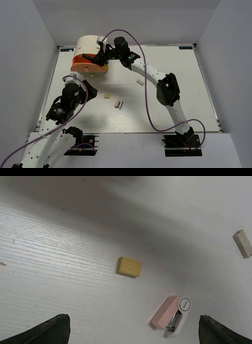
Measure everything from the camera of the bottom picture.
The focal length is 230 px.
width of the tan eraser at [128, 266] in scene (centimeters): 3.5
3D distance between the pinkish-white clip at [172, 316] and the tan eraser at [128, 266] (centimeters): 10.0
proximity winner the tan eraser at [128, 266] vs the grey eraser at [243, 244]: tan eraser
